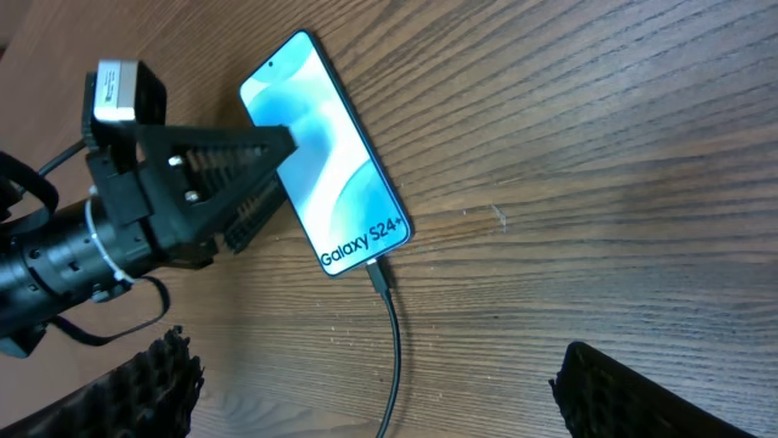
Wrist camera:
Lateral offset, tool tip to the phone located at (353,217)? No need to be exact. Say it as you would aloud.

left: two centimetres

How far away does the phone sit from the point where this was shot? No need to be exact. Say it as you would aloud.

twenty-seven centimetres

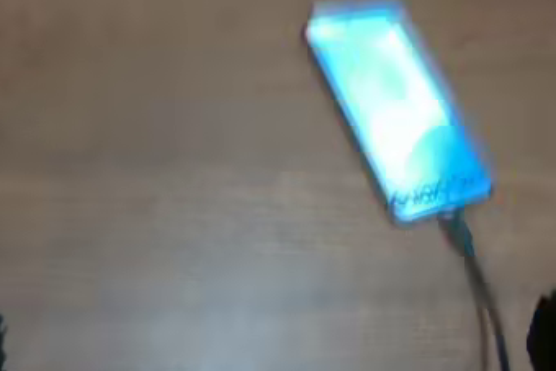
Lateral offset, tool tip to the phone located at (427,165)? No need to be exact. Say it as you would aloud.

right: eleven centimetres

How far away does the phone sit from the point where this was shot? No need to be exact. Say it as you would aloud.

thirty-four centimetres

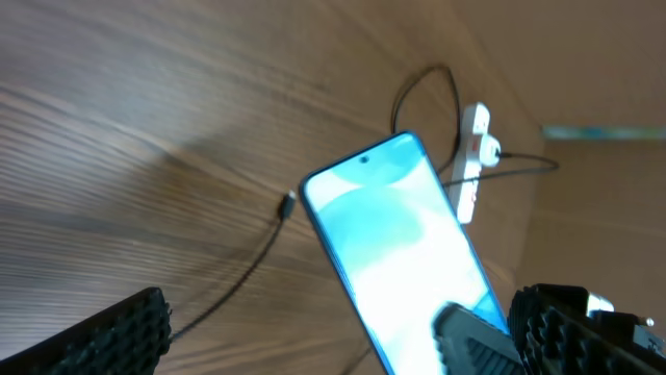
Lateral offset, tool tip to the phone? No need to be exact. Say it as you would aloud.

right: three centimetres

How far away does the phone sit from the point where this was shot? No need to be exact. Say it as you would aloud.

seventeen centimetres

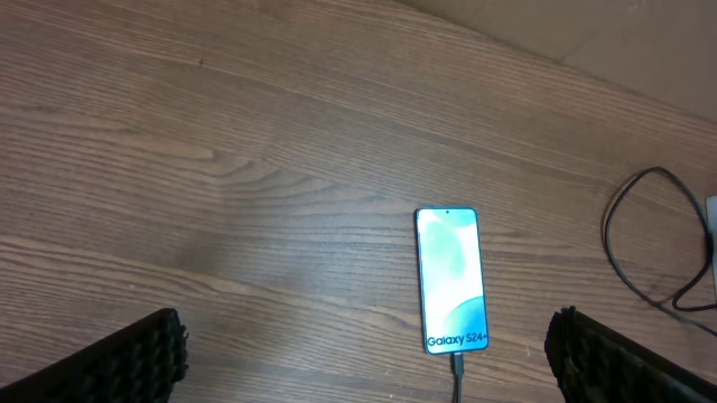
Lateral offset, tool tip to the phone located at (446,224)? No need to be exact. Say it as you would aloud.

right: ten centimetres

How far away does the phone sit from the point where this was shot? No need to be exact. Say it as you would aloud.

forty-one centimetres

